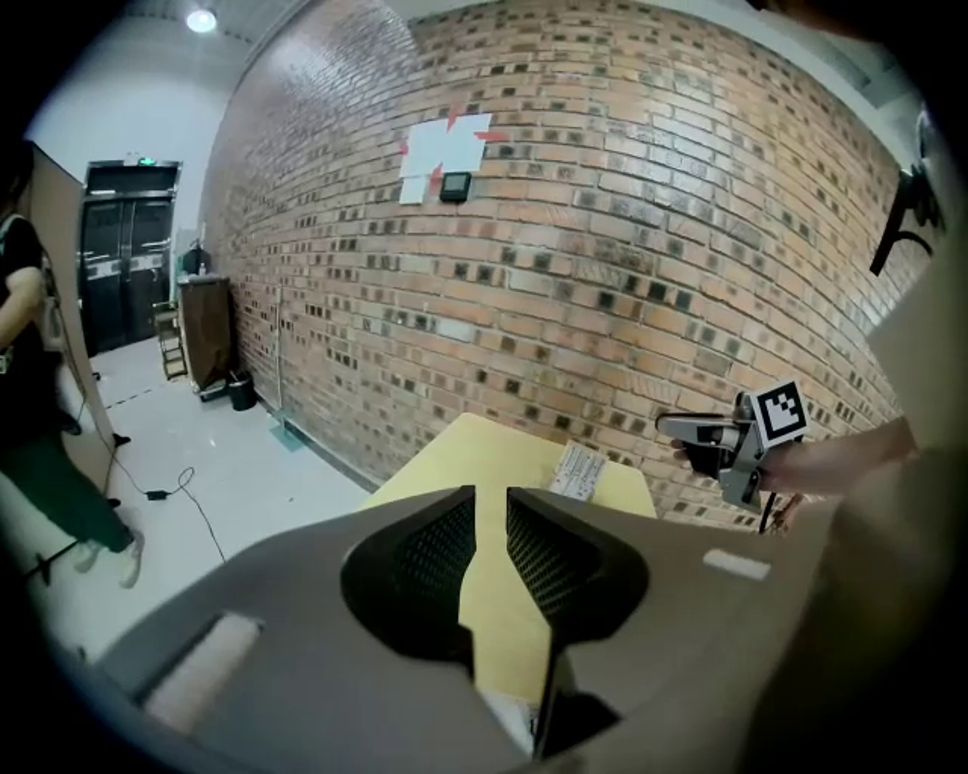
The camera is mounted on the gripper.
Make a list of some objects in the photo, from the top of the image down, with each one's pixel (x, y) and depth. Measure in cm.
- black square device: [454, 186], 53.4 cm
- white paper sheet: [413, 189], 58.0 cm

